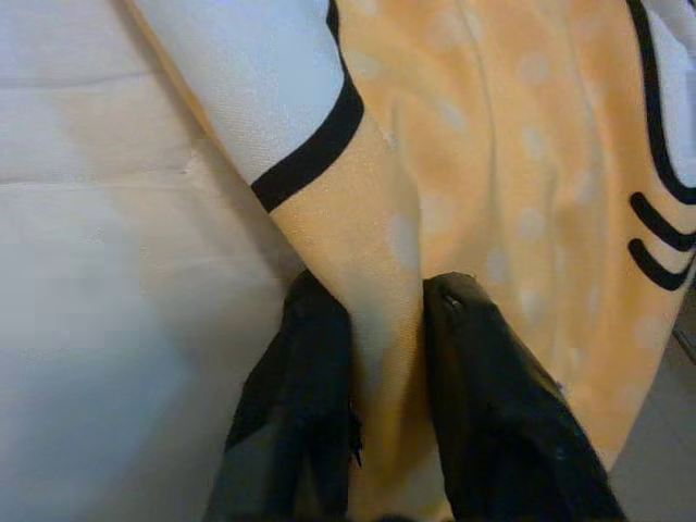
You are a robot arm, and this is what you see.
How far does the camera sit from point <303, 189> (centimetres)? 7
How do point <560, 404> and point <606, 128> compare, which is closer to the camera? point <560, 404>
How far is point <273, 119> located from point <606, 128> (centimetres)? 12
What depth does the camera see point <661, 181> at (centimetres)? 14
